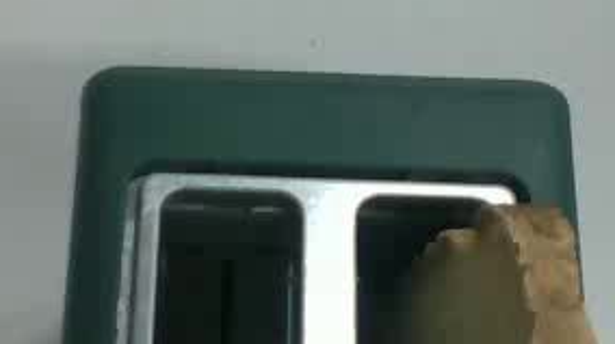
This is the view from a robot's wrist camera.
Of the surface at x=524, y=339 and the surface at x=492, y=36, the surface at x=524, y=339 is higher.
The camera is 45 cm above the tabletop.
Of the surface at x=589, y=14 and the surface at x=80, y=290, the surface at x=80, y=290 is higher.
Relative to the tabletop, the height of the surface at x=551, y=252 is 21 cm.
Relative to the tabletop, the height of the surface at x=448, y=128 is 16 cm.
